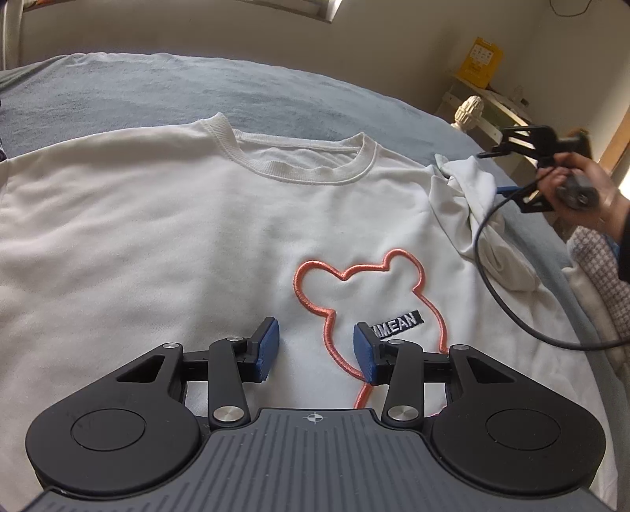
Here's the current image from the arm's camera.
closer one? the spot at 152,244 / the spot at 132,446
The nearer one is the spot at 132,446.
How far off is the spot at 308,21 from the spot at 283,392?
Approximately 127.8cm.
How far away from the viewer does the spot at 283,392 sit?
About 13.2cm.
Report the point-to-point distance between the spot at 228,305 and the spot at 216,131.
roughly 17.4cm
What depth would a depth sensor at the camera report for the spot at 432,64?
Roughly 112.4cm from the viewpoint.
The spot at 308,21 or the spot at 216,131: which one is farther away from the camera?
It's the spot at 308,21.
